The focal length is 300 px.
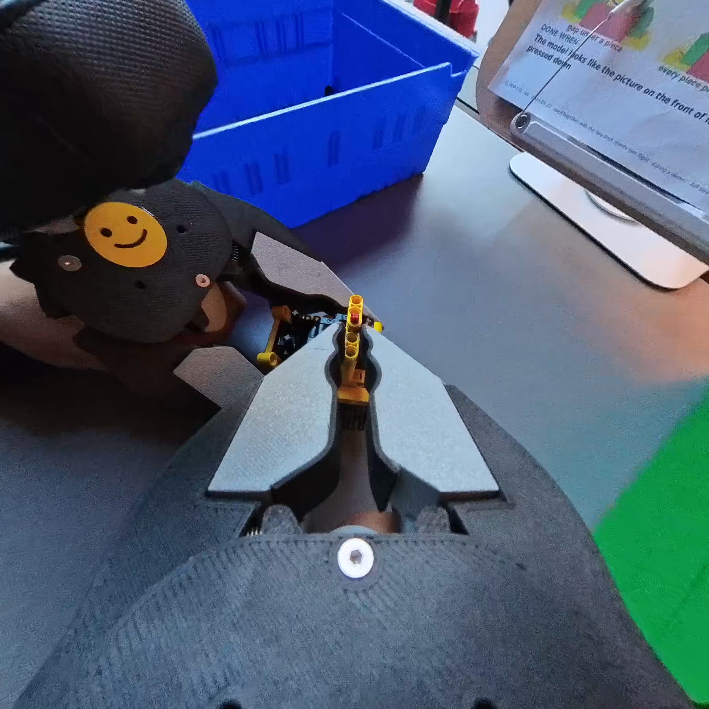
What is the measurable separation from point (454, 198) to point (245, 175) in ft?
0.728

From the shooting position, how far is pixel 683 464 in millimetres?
185

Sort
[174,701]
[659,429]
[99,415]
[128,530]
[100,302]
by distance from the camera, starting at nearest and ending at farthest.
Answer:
[174,701], [128,530], [100,302], [99,415], [659,429]

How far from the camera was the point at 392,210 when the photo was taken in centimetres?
30.7

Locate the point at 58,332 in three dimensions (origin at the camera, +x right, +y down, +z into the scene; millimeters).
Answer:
(-143, -11, 143)

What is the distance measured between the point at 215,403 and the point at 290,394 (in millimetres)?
62

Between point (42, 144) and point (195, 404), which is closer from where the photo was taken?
point (42, 144)

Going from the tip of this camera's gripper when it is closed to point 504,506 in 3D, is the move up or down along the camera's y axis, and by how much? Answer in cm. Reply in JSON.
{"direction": "down", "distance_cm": 4.6}

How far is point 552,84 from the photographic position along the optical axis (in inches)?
9.71

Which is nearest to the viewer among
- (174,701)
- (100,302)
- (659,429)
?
(174,701)

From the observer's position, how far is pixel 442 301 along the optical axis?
0.260m

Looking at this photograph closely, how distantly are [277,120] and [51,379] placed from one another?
0.230m

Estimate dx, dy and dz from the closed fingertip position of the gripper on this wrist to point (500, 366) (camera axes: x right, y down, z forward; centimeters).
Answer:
(11.6, 2.3, 8.2)

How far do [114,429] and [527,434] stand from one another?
11.00 inches

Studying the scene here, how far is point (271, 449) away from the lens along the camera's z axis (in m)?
0.073

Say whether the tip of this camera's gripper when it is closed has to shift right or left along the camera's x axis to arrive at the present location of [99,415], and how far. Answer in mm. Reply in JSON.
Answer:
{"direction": "left", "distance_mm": 168}

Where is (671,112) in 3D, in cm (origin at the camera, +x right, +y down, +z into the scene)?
(22.8, -17.3, 21.3)

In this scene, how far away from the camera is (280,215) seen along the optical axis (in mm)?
259

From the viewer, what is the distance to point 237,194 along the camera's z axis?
21.5 centimetres

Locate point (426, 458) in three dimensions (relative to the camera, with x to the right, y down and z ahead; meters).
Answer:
(0.017, 0.025, 0.071)

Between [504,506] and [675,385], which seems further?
[675,385]

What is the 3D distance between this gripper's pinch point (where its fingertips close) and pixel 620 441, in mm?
215

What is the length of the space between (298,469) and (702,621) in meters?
0.163

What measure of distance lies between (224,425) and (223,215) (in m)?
0.113

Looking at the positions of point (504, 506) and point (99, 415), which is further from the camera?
point (99, 415)

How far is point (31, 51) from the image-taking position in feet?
0.139

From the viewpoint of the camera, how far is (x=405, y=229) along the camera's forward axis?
0.296 meters
